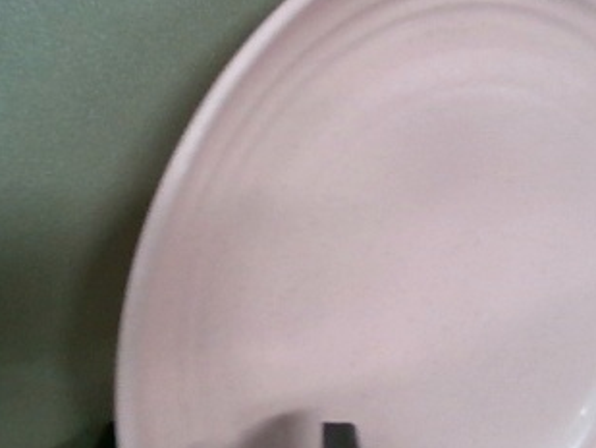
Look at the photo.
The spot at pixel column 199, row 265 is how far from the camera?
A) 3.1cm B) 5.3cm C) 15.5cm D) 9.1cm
C
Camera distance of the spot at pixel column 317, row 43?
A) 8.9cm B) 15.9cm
B
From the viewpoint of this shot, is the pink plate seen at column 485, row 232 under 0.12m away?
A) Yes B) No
B
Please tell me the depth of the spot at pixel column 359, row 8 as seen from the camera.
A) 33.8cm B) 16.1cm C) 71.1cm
B
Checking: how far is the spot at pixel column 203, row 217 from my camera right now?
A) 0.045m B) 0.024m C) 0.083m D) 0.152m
D
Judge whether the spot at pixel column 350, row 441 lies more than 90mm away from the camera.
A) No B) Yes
B
